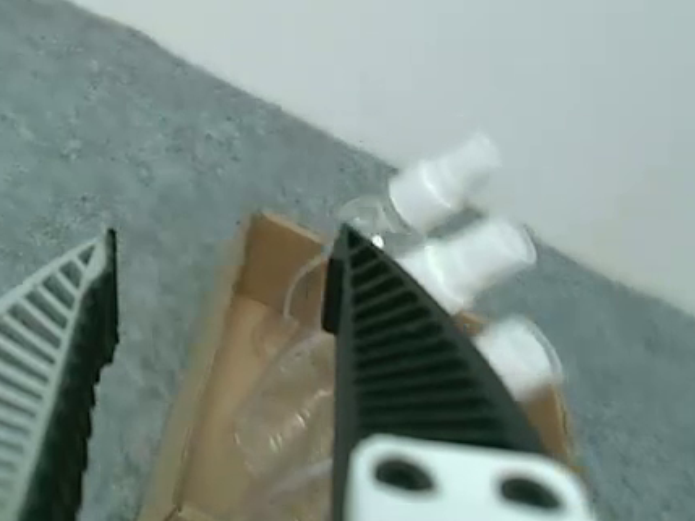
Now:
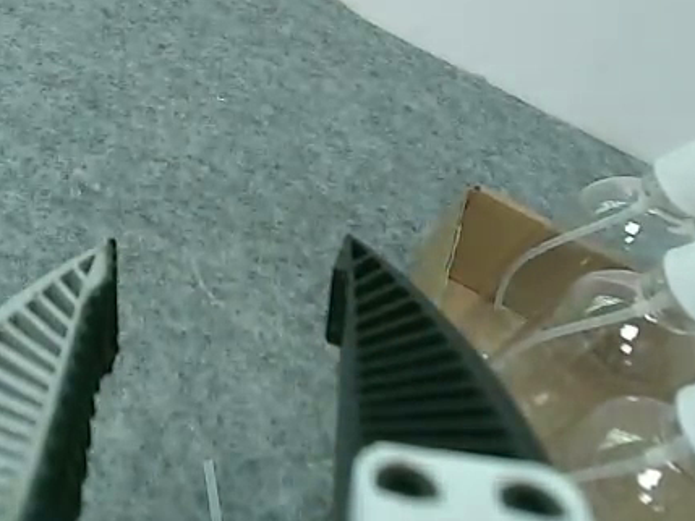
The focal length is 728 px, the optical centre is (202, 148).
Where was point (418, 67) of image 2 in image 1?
[219, 97]
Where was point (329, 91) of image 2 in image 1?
[136, 123]
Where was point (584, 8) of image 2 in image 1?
[356, 44]
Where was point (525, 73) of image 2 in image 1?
[312, 100]
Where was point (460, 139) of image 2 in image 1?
[256, 163]
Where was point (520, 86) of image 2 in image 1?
[309, 112]
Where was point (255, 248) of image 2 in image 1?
hidden
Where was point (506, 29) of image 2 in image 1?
[294, 62]
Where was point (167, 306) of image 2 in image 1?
out of view
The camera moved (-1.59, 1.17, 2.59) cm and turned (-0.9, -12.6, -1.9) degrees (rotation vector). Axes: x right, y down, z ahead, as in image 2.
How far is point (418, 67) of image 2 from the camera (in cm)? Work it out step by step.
Match in image 1: (219, 97)
Lens distortion: small
Corrected for the turn = (219, 97) rotated by (0.9, 12.6, 1.9) degrees = (385, 87)
Parallax in x = 385 − 418 = -33 px
Pixels from centre = 385 − 202 = 183 px
Depth = (focal length × move right − pixels from centre × move ahead) ÷ parallax = (728 × (-1.59) − 183 × 2.59) ÷ (-33) = (-1157.52 − 473.97) ÷ (-33) = -1631.49 ÷ (-33) = 49.4 cm
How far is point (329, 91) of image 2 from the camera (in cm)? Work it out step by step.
Match in image 1: (136, 123)
Lens distortion: small
Corrected for the turn = (136, 123) rotated by (0.9, 12.6, 1.9) degrees = (298, 112)
Parallax in x = 298 − 329 = -31 px
Pixels from centre = 298 − 202 = 96 px
Depth = (focal length × move right − pixels from centre × move ahead) ÷ parallax = (728 × (-1.59) − 96 × 2.59) ÷ (-31) = (-1157.52 − 248.64) ÷ (-31) = -1406.16 ÷ (-31) = 45.4 cm
